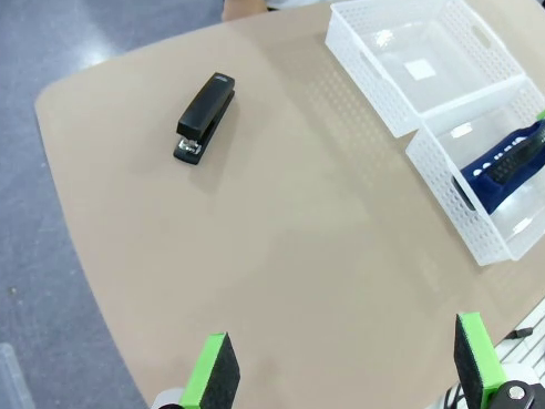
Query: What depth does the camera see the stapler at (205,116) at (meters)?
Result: 0.440 m.
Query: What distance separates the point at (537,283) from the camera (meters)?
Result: 0.501 m.
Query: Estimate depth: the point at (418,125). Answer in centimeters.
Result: 48.7 cm.
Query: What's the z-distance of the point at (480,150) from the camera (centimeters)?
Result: 57.0 cm.
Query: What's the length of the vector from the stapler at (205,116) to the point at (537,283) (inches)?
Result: 20.5 in.
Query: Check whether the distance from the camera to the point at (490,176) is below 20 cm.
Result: No.
